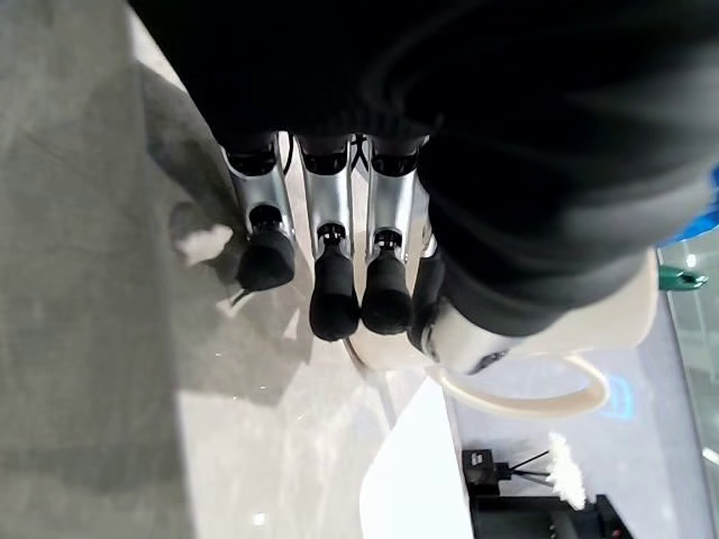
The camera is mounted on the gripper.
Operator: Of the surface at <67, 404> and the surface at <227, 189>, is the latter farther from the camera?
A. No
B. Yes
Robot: B
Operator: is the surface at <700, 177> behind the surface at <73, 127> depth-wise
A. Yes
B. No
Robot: B
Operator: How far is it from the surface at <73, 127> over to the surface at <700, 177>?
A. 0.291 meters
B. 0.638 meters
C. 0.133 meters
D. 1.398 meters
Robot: C
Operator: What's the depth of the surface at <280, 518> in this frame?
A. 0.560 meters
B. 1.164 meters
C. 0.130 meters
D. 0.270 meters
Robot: C
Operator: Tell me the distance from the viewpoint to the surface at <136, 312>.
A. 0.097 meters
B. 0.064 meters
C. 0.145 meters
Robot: A
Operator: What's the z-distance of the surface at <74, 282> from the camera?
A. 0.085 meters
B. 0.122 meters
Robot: A
